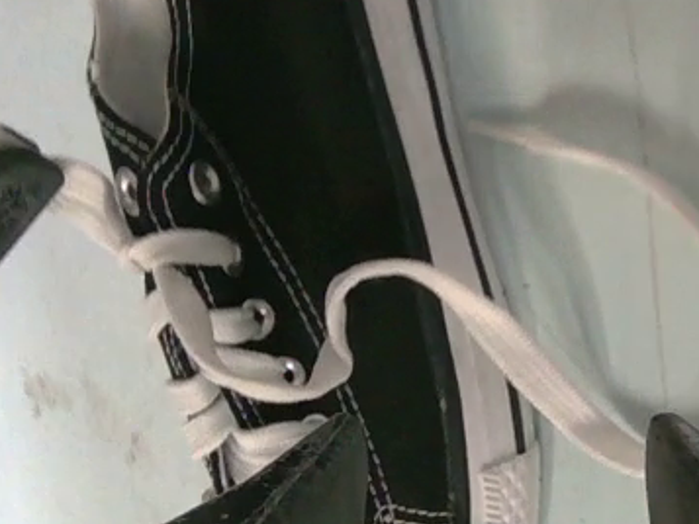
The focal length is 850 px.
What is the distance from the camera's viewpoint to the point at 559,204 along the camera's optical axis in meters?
0.188

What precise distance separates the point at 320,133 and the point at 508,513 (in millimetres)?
96

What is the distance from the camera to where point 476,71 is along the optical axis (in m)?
0.198

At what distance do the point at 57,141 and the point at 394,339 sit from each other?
18.5 cm

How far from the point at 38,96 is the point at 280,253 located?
173 mm

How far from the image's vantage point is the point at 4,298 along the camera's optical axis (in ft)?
1.243

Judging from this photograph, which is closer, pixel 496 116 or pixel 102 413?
pixel 496 116

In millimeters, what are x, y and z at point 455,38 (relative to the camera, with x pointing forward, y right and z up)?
(200, 25, 52)

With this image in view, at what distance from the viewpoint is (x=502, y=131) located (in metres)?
0.195

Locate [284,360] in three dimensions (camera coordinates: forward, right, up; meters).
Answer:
(0.198, -0.014, -0.023)

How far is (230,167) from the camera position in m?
0.192

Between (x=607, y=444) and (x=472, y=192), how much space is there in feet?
0.222

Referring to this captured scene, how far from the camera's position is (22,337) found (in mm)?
376

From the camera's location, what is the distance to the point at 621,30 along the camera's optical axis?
0.171m

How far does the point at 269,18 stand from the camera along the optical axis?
188mm

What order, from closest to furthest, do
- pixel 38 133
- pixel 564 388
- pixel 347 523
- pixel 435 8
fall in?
1. pixel 347 523
2. pixel 564 388
3. pixel 435 8
4. pixel 38 133

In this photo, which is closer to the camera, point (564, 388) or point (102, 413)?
point (564, 388)

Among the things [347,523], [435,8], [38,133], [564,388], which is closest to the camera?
[347,523]

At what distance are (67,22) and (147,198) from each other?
0.144m

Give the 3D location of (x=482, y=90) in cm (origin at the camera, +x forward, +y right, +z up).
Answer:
(19.8, 3.1, 4.0)

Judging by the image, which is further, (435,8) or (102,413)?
(102,413)

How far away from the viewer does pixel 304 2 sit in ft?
0.612

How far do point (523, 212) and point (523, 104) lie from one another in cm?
2.4
